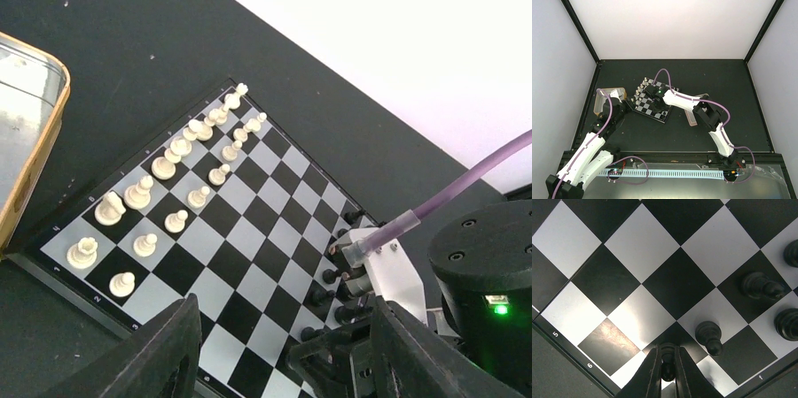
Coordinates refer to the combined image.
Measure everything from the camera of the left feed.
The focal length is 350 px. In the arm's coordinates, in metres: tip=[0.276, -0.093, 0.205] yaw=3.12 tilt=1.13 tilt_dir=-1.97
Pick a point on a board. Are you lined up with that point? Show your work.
Board: pixel (239, 240)
Spot straight below the gripper: (117, 367)
Offset right in the picture ~ 0.080 m
Offset up in the picture ~ 0.109 m
Picture right, in the arm's axes = (cos(yaw), sin(yaw)) = (cos(3.12), sin(3.12)) = (-1.000, 0.022)
Picture up, in the arm's axes = (-sin(yaw), cos(yaw)) = (-0.022, -1.000)
Move = offset right * picture right + offset up * picture up = 0.080 * (-1.000, 0.022) + 0.109 * (-0.022, -1.000) = (-0.082, -0.107) m
New position = tip + move = (0.276, -0.093) + (-0.082, -0.107) = (0.194, -0.200) m
Length of the move = sqrt((-0.082)**2 + (-0.107)**2) = 0.135 m
Lined up (within 0.02 m)? 0.135 >= 0.02, so no
